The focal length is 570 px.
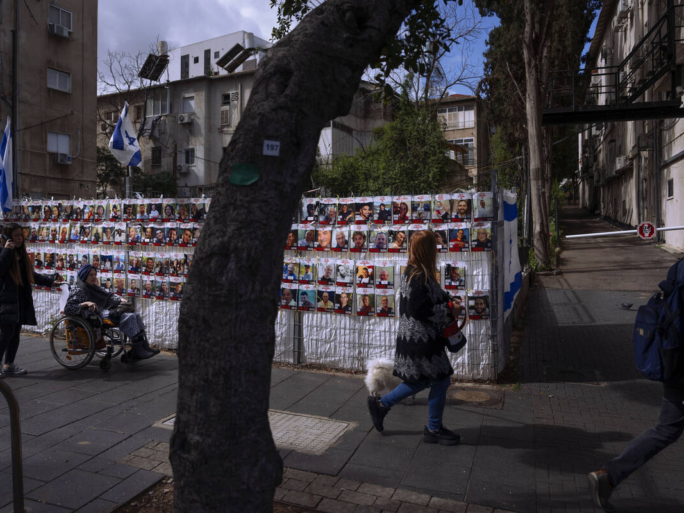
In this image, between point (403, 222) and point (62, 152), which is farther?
point (62, 152)

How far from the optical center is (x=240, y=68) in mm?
40720

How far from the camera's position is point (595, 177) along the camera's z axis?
146ft

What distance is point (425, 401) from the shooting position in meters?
5.98

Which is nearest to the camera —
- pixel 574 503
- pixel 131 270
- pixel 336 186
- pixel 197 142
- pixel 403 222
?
pixel 574 503

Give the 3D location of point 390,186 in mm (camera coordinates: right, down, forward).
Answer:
(1852, -2674, 21642)

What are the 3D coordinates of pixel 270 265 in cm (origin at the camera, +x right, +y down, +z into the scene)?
(-33, 4, 261)

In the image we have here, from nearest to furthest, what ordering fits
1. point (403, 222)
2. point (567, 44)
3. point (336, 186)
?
point (403, 222) → point (567, 44) → point (336, 186)

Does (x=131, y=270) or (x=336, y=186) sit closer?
(x=131, y=270)

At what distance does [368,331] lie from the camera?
274 inches

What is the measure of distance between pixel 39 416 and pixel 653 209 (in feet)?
78.1

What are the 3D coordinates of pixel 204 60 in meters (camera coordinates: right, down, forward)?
(-11.04, -15.68, 45.37)

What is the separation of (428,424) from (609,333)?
5.58m

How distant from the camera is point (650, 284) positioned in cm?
1372

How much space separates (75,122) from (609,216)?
33.2 m

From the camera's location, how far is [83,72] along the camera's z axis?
27.7 m

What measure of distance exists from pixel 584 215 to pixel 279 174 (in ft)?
169

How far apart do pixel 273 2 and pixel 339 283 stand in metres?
3.55

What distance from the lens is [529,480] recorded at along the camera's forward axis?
4.03m

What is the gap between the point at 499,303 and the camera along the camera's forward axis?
6.50 m

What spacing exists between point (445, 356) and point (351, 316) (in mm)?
2419

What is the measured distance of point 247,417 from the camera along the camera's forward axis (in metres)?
2.61

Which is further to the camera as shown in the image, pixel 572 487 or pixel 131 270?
pixel 131 270
